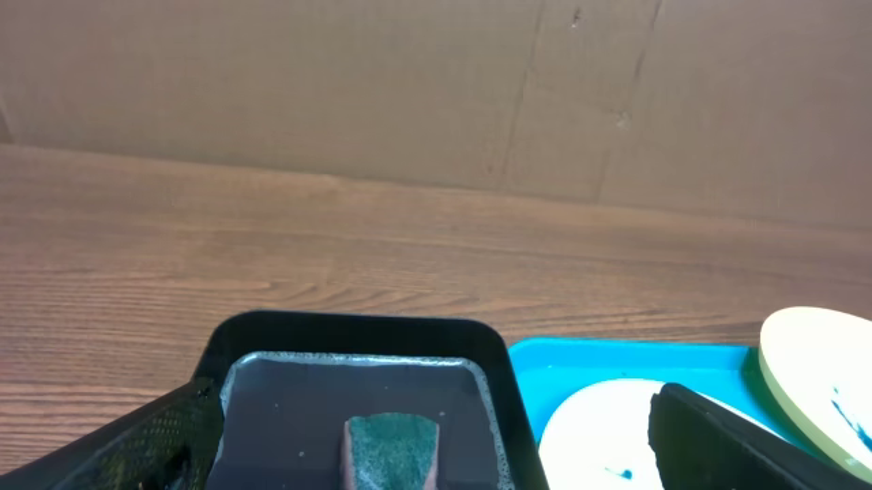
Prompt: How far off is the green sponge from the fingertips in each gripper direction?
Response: left by 2.3 cm / down by 12.3 cm / forward by 8.7 cm

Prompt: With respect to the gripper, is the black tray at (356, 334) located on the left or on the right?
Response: left

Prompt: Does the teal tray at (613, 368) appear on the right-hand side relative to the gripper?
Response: yes

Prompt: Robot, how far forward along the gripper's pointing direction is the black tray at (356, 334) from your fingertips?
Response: 17.2 cm

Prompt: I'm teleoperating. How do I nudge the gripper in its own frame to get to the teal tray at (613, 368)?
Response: right by 13.7 cm / down by 16.3 cm / forward by 19.5 cm

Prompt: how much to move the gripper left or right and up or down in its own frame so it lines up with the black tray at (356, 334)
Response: left by 5.5 cm / down by 11.3 cm

